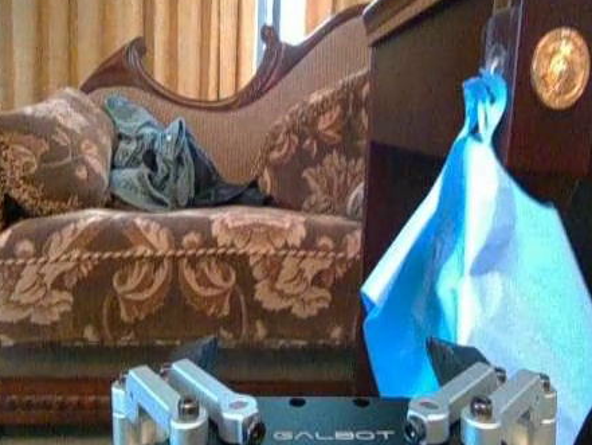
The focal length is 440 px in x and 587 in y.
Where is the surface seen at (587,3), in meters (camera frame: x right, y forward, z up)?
(0.225, 0.333, 0.127)

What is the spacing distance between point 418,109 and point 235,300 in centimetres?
62.5

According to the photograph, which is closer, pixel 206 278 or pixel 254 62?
pixel 206 278

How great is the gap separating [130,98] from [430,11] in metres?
1.608

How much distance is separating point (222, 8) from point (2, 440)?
182.0cm

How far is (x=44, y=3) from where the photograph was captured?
7.462 ft

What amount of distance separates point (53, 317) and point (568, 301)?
103.0 cm

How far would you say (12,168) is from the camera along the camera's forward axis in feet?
3.570

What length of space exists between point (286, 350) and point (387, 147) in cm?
59.9

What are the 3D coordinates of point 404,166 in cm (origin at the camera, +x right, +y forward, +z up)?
(15.9, 64.1, 6.2)

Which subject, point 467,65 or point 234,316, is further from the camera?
point 234,316

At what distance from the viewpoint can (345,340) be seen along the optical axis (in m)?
1.070

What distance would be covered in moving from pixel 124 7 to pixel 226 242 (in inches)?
67.28

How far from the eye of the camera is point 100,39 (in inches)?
90.93

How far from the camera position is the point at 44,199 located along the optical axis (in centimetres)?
111.0

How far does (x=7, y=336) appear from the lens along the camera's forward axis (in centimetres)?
100.7

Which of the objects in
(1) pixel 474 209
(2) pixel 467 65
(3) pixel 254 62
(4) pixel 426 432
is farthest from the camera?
(3) pixel 254 62

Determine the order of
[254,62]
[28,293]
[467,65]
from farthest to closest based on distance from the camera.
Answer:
[254,62], [28,293], [467,65]

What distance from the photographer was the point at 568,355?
1.058 ft

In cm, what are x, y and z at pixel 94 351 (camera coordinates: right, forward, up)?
(-50.5, 110.0, -24.2)

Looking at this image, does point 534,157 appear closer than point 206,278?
Yes

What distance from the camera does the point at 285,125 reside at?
1.694m

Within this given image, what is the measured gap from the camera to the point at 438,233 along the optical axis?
375 millimetres
